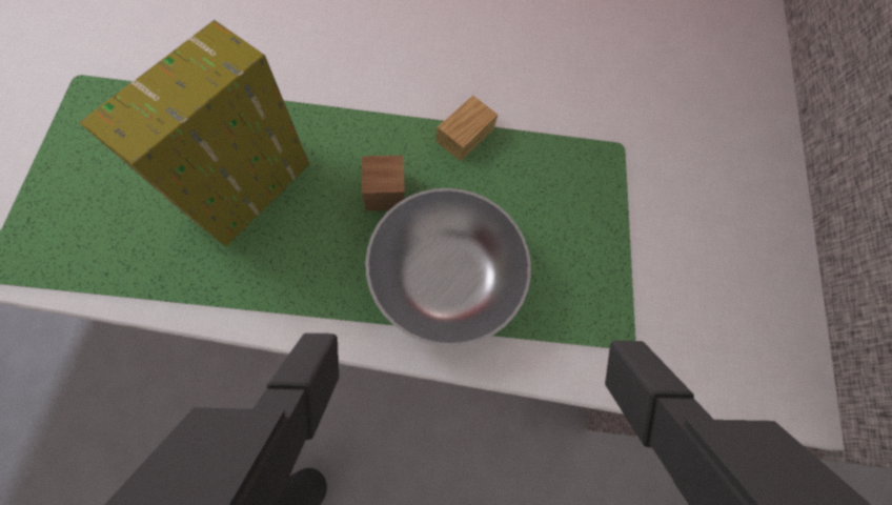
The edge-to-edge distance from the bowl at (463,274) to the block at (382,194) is 0.9 cm.
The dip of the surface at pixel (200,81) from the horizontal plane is 0 deg.
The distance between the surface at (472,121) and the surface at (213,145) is 27.1 cm.
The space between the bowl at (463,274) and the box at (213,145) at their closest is 12.0 cm.
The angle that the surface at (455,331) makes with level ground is 52 deg.
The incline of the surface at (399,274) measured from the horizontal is 37 deg.
